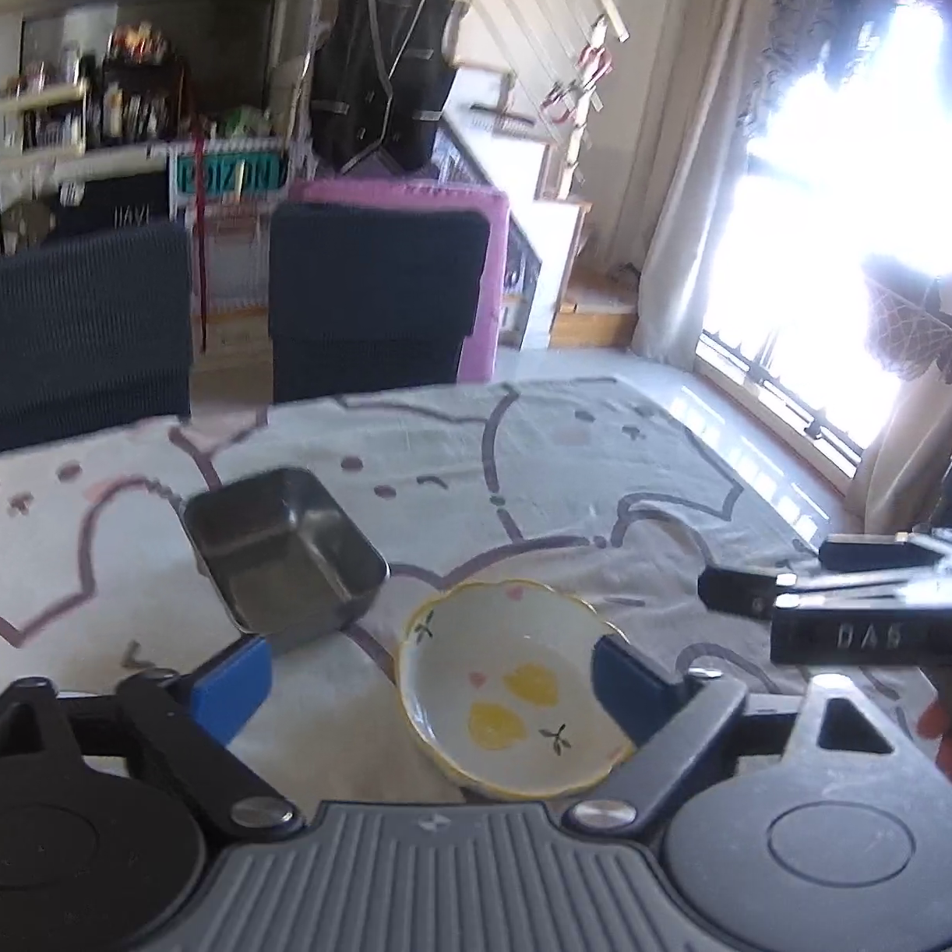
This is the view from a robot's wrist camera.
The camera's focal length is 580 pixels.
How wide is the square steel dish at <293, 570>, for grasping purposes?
10.6 cm

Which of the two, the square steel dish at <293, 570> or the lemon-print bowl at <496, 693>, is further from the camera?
the square steel dish

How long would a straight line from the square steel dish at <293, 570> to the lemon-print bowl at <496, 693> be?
16.8 cm

